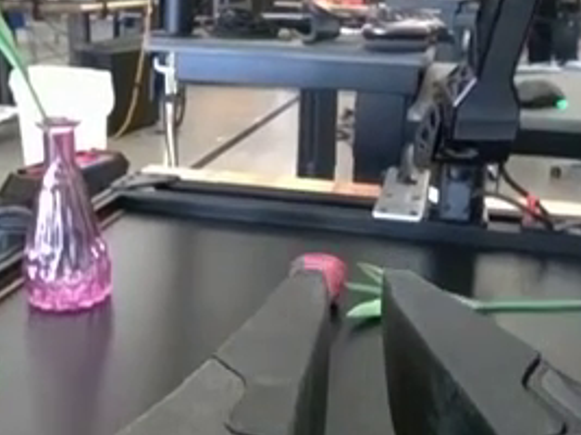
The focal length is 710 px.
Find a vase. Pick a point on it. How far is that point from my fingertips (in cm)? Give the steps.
Where the fingertips would meet: pixel (359, 299), depth ≈ 11.0 cm
Vase: pixel (66, 246), depth ≈ 53.6 cm
Ahead = object depth - fingertip depth = 53.6 - 11.0 = 42.6 cm
Right of the fingertips ≈ -18.3 cm
Down from the fingertips ≈ 3.5 cm
Total distance = √(ahead² + right² + down²) = √(42.6² + (-18.3)² + 3.5²) = 46.5 cm
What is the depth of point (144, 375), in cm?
46.5
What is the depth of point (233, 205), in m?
0.761
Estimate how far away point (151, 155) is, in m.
3.640
